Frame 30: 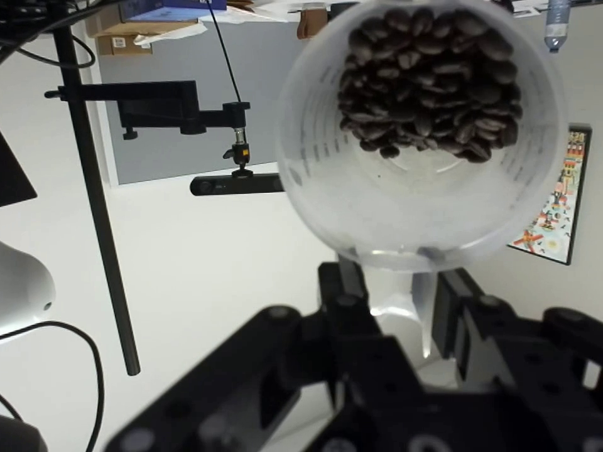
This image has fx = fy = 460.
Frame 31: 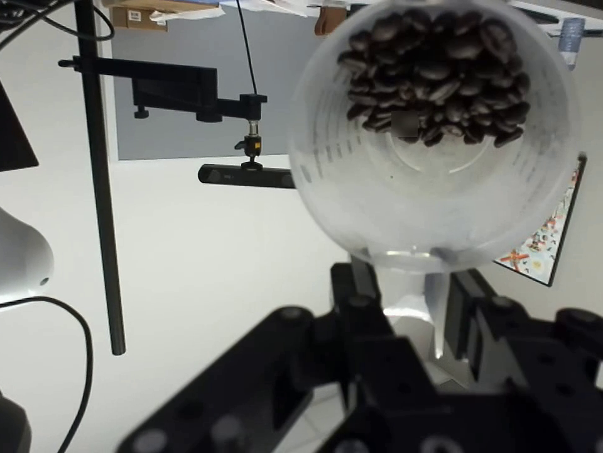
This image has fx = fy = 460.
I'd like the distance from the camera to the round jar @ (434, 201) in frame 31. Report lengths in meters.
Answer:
around 0.19 metres
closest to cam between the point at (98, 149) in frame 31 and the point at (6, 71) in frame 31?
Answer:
the point at (98, 149) in frame 31
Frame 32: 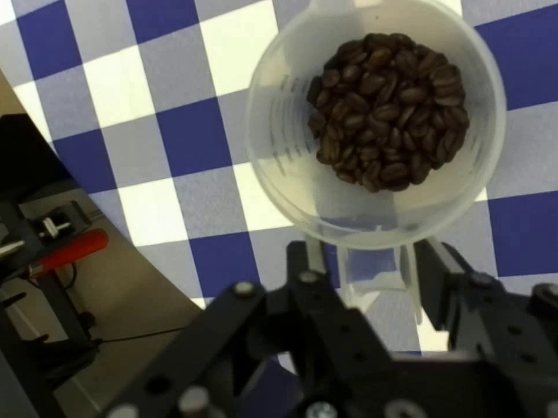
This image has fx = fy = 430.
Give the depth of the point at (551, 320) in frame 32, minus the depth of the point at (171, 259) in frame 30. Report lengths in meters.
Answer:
-1.93 metres
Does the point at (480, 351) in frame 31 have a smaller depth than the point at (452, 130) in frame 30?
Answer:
yes
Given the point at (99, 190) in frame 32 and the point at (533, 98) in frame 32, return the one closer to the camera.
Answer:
the point at (533, 98) in frame 32
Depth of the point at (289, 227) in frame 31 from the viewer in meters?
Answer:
around 2.42 metres
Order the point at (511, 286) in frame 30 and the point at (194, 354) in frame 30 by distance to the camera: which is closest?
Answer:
the point at (194, 354) in frame 30
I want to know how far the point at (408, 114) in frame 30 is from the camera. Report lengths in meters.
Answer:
around 0.17 metres
